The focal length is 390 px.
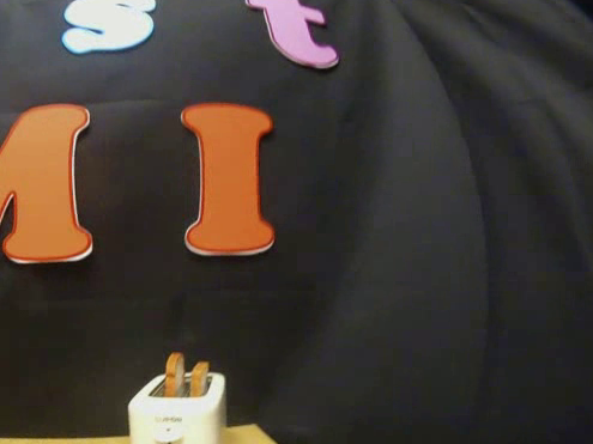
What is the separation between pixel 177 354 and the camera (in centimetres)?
54.1

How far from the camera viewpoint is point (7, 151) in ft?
1.633

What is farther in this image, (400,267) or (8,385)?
(400,267)

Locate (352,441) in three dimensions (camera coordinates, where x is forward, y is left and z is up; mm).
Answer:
(636, -147, -457)

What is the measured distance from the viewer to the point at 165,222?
0.601 meters

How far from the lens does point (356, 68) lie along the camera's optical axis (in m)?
0.838

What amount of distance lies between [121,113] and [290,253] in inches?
16.00

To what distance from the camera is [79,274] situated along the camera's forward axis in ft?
1.741

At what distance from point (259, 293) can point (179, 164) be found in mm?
287

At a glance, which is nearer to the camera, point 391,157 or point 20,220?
point 20,220

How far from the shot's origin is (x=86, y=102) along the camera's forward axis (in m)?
0.578

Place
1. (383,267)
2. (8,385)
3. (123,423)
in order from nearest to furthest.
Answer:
1. (8,385)
2. (123,423)
3. (383,267)

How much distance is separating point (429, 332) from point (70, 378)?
0.677 m

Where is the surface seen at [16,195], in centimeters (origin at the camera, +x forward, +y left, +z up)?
(49.3, 43.2, 7.2)

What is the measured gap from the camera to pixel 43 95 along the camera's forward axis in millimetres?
549

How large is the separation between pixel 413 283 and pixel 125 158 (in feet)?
1.891

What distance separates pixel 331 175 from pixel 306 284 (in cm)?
24.1

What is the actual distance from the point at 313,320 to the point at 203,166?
0.367 metres

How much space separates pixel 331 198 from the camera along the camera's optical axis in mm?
739

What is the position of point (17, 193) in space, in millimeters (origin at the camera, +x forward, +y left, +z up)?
(495, 430, 77)

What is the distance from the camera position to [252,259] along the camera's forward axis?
2.155ft

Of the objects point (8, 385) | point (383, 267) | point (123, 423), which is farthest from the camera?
point (383, 267)

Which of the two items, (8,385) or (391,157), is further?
(391,157)
